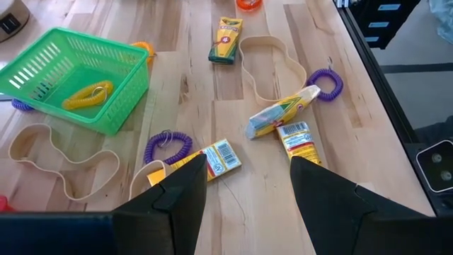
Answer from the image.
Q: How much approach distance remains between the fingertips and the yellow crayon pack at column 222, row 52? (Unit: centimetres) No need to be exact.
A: ~26 centimetres
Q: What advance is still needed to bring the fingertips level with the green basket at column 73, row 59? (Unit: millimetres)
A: ~253 millimetres
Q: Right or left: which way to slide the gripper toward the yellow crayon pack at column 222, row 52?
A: left
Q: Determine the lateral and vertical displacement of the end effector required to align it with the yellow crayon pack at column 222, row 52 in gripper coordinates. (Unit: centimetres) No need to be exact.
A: 2 centimetres left / 5 centimetres up
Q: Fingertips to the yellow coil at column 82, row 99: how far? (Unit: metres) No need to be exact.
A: ~0.28 metres
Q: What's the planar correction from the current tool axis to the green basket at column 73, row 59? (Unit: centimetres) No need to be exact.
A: 24 centimetres left / 4 centimetres up
